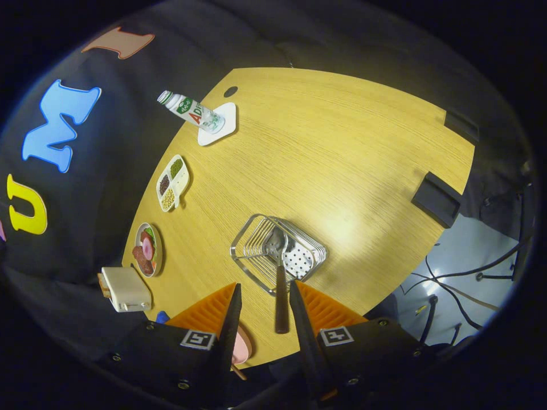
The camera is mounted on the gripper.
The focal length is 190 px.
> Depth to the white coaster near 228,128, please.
0.433 m
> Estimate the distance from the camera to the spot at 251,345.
0.286 m
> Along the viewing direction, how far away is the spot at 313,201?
0.305 m
